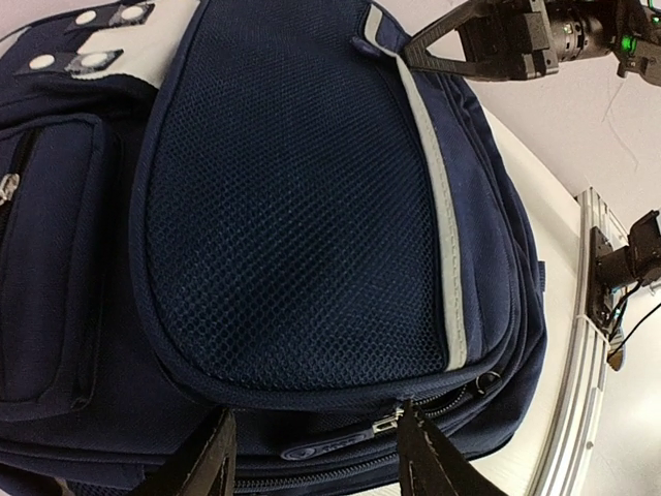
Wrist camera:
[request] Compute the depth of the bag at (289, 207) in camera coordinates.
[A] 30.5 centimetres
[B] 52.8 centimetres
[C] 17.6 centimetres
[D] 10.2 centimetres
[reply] [D] 10.2 centimetres
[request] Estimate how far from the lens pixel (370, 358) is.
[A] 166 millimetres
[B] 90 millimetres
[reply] [B] 90 millimetres
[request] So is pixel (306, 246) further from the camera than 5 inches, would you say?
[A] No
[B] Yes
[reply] [A] No
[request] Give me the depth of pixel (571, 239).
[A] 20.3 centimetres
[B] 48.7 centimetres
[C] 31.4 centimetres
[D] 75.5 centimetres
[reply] [B] 48.7 centimetres
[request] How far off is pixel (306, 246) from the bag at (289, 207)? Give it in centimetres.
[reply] 1.3 centimetres.
